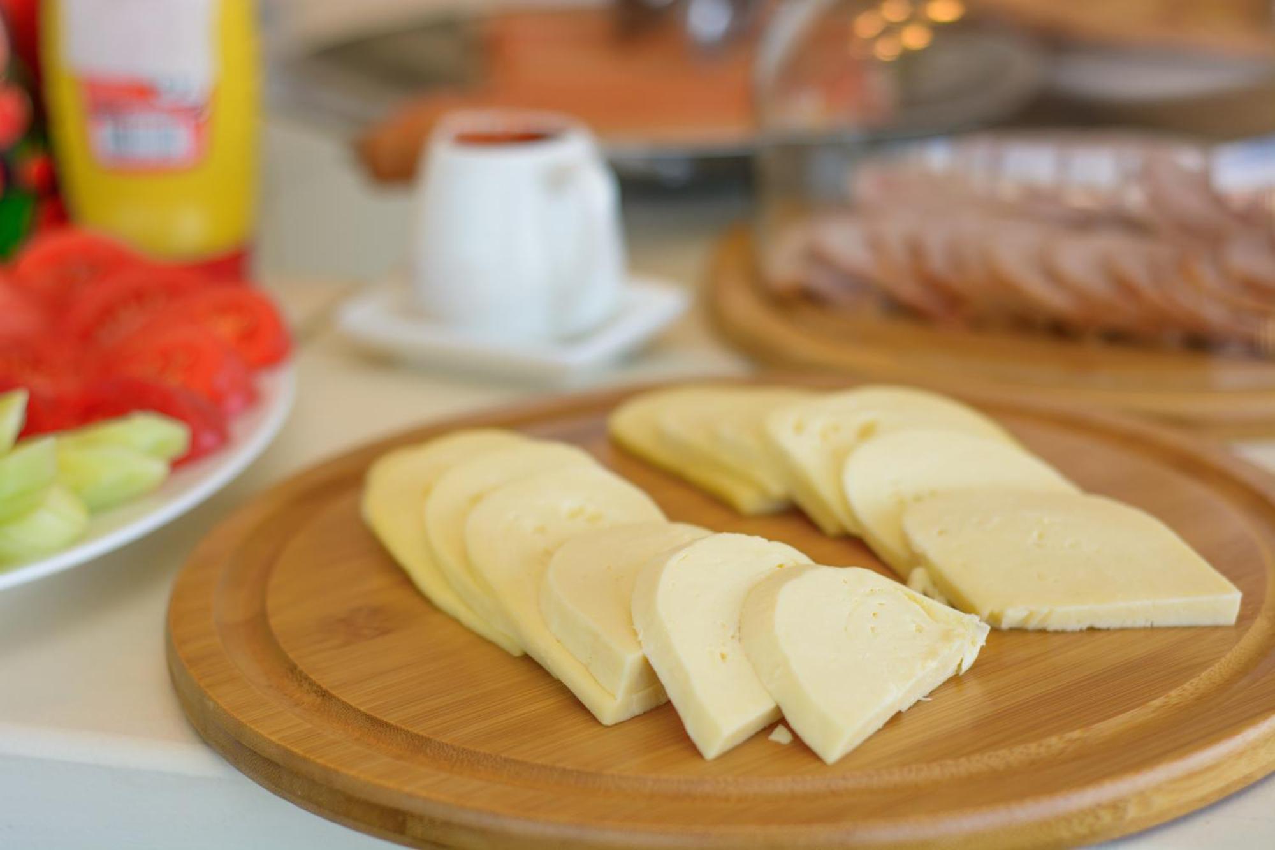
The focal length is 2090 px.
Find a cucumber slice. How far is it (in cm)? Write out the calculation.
Position in the image: (135, 435)
Edges: (58, 434), (189, 437)
Size in the image = √((189 - 58)² + (437 - 434)²) = 131 px
True size ≈ 3.8 cm
Distance from the camera = focal length × true size / size in the image = 2090 × 3.8 / 131 = 60.6 cm
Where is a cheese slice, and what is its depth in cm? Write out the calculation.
Position in the image: (1063, 562)
Edges: (905, 531), (1239, 595)
Size in the image = √((1239 - 905)² + (595 - 531)²) = 340 px
True size ≈ 9.1 cm
Distance from the camera = focal length × true size / size in the image = 2090 × 9.1 / 340 = 55.9 cm
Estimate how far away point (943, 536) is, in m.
0.57
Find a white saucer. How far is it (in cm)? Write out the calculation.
Position in the image: (510, 358)
Edges: (342, 332), (683, 312)
Size in the image = √((683 - 342)² + (332 - 312)²) = 342 px
True size ≈ 12.8 cm
Distance from the camera = focal length × true size / size in the image = 2090 × 12.8 / 342 = 78.2 cm
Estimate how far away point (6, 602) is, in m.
0.61
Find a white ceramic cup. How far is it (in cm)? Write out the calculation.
Position in the image: (516, 227)
Edges: (488, 110), (544, 337)
Size in the image = √((544 - 488)² + (337 - 110)²) = 234 px
True size ≈ 8.5 cm
Distance from the camera = focal length × true size / size in the image = 2090 × 8.5 / 234 = 75.9 cm
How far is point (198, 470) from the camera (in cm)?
63.9
